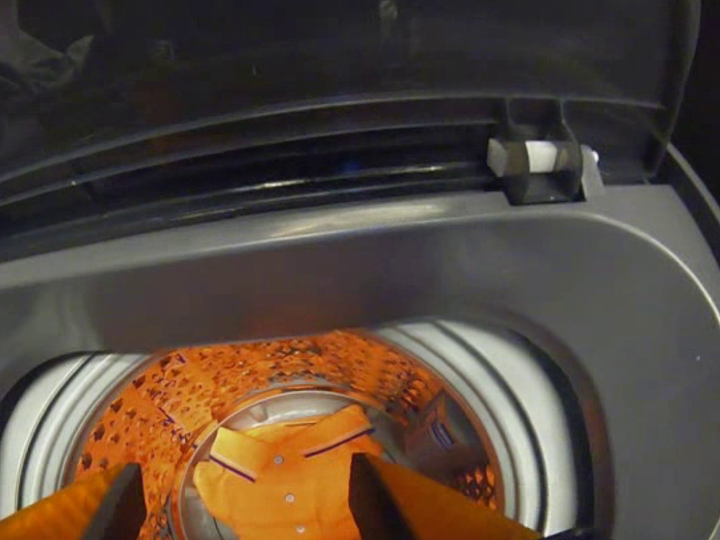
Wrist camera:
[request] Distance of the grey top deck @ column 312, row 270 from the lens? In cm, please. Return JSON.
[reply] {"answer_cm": 14.5}
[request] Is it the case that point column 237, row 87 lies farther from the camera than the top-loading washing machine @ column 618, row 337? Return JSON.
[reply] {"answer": false}
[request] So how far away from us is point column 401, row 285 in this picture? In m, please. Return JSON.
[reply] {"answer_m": 0.160}
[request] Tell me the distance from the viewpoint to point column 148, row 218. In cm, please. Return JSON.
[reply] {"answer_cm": 13.6}
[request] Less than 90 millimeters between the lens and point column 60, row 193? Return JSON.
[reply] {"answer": false}
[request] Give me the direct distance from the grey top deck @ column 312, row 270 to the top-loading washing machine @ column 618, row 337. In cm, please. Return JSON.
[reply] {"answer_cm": 12.6}
